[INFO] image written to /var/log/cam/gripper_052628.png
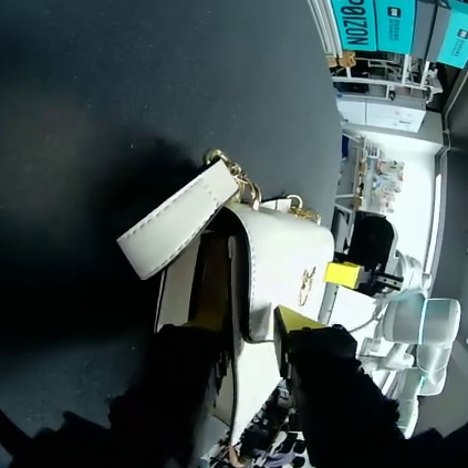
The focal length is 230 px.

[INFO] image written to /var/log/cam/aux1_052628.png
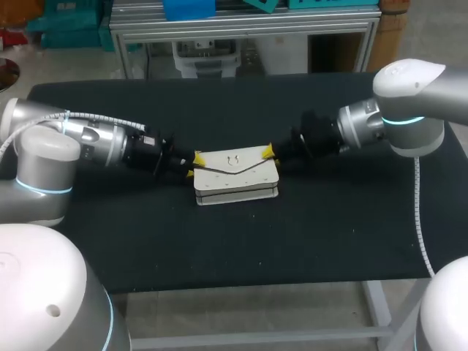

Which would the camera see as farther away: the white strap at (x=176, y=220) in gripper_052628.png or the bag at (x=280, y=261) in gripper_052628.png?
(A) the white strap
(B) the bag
B
